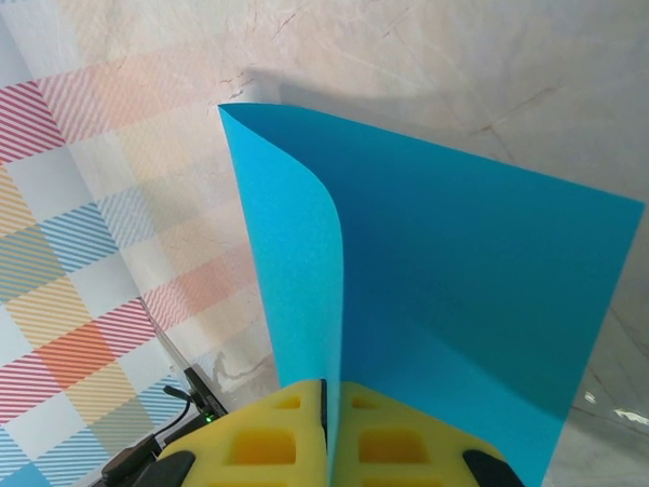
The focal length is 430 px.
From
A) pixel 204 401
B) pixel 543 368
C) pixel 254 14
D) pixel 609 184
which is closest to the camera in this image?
pixel 609 184

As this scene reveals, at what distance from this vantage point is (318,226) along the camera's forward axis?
10.2 cm

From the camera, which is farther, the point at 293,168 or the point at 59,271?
the point at 59,271

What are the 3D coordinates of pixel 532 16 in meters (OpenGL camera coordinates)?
(0.026, 0.028, -0.053)

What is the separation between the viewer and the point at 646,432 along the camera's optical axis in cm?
6.7

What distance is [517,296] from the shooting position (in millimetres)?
72

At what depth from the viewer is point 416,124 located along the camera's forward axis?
0.248 feet

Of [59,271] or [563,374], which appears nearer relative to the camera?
[563,374]

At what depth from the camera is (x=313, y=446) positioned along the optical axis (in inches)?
2.52

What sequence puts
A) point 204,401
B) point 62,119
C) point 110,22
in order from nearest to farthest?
point 110,22 → point 62,119 → point 204,401

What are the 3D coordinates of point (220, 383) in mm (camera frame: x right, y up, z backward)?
(-99, -134, -401)

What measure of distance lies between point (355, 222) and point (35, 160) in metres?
0.62

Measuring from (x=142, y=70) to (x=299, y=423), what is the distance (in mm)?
166

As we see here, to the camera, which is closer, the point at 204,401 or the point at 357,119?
the point at 357,119

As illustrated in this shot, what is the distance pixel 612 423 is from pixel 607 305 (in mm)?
24

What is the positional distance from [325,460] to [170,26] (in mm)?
137

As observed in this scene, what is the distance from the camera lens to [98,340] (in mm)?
672

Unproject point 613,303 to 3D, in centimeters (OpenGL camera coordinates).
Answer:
(4.2, -0.9, -6.2)

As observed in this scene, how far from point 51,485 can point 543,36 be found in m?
0.90

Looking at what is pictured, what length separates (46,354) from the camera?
63.1cm

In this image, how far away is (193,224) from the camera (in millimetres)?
221

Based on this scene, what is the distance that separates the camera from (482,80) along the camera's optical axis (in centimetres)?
6.2

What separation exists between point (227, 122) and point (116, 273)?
629mm
